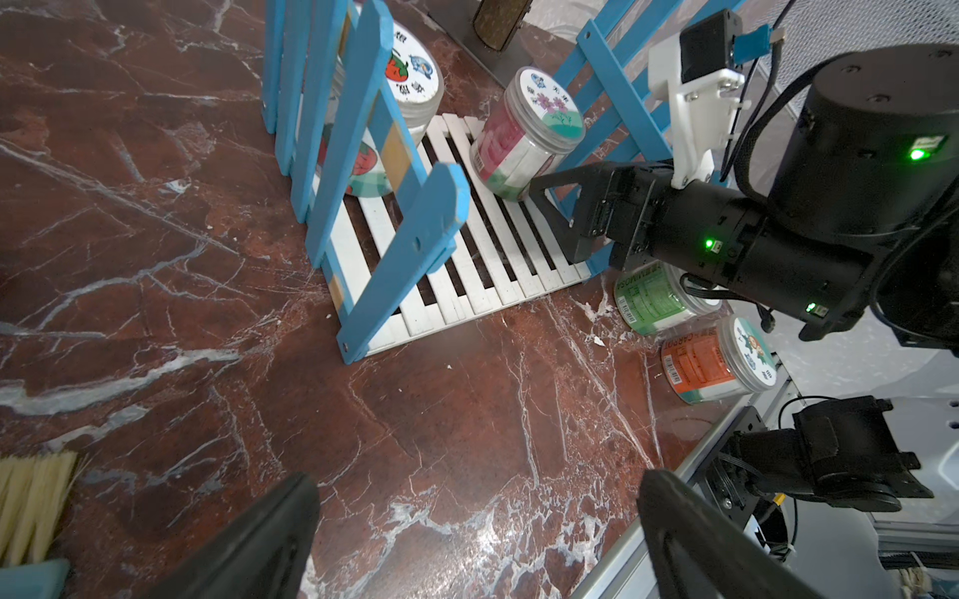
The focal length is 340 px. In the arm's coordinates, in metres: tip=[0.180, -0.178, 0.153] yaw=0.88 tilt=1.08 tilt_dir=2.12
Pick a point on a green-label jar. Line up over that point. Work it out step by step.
Green-label jar: pixel (654, 304)
Going straight down, the gripper lands at: (354, 495)
Error right in the image ≈ 0.297 m
Error up in the image ≈ 0.181 m
Image right, in the arm's axes = (cos(yaw), sin(yaw)) = (cos(0.88), sin(0.88)) = (0.637, 0.771)
Image up, in the arm's axes = (-sin(yaw), cos(yaw)) = (-0.771, 0.637)
Move = error right × image right + error up × image up = 0.297 × (0.637, 0.771) + 0.181 × (-0.771, 0.637) = (0.050, 0.344) m
New position = tip + move = (0.180, -0.178) + (0.050, 0.344) = (0.230, 0.166) m
Distance to move = √(0.050² + 0.344²) = 0.348 m
Lined up before moving (within 0.02 m)? 0.348 ≥ 0.02, so no
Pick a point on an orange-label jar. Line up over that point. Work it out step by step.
Orange-label jar: pixel (709, 363)
Going straight down, the gripper lands at: (354, 495)
Error right in the image ≈ 0.359 m
Error up in the image ≈ 0.122 m
Image right, in the arm's axes = (cos(yaw), sin(yaw)) = (cos(0.88), sin(0.88)) = (0.637, 0.771)
Image up, in the arm's axes = (-sin(yaw), cos(yaw)) = (-0.771, 0.637)
Move = error right × image right + error up × image up = 0.359 × (0.637, 0.771) + 0.122 × (-0.771, 0.637) = (0.135, 0.355) m
New position = tip + move = (0.180, -0.178) + (0.135, 0.355) = (0.315, 0.177) m
Distance to move = √(0.135² + 0.355²) = 0.380 m
Lined up before moving (within 0.02 m)? 0.380 ≥ 0.02, so no
